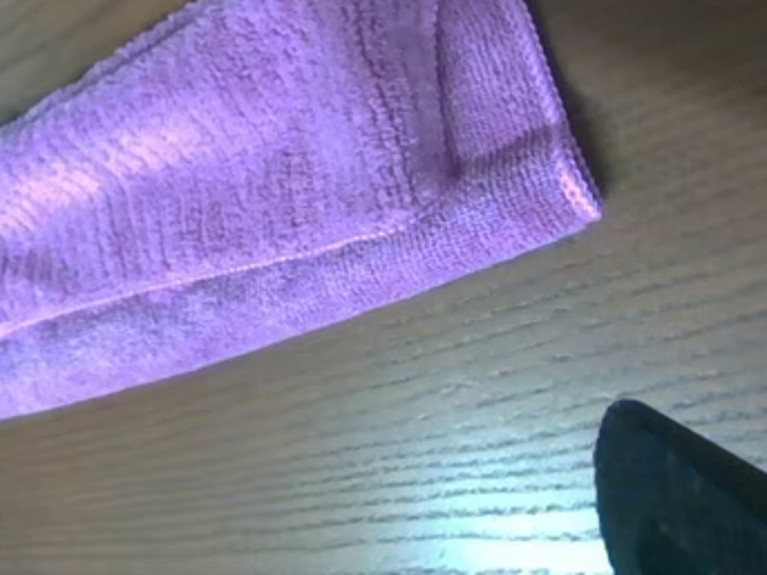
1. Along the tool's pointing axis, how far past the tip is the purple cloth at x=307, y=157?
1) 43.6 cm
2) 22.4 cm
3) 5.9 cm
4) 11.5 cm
4) 11.5 cm
